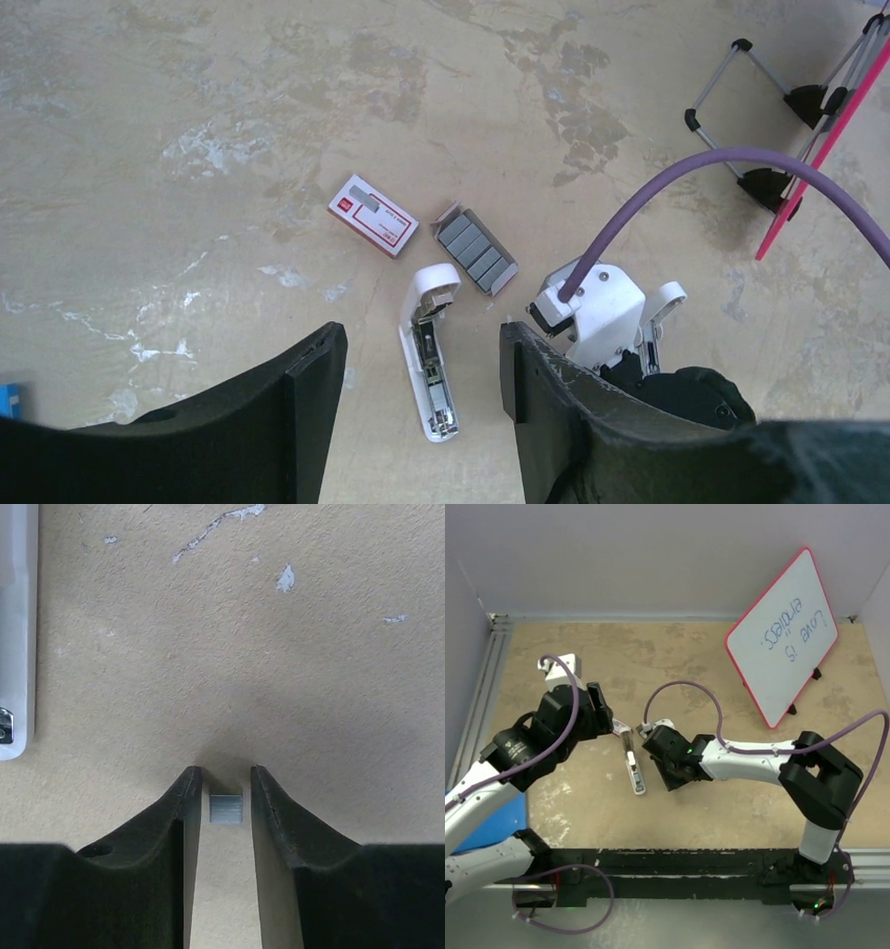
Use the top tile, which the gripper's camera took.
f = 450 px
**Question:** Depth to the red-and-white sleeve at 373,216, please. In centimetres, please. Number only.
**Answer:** 37.4

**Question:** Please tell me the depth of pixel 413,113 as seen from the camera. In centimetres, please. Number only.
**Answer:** 41.6

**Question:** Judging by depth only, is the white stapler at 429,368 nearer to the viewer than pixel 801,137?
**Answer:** Yes

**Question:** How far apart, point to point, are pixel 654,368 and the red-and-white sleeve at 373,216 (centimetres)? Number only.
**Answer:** 30.5

